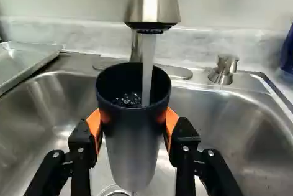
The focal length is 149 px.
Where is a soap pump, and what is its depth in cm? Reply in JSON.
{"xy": [223, 68], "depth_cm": 33.0}
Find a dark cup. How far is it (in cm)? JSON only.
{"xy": [132, 145], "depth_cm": 13.1}
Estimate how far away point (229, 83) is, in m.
0.34
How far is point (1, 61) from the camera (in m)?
0.45
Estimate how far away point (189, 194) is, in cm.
9.1
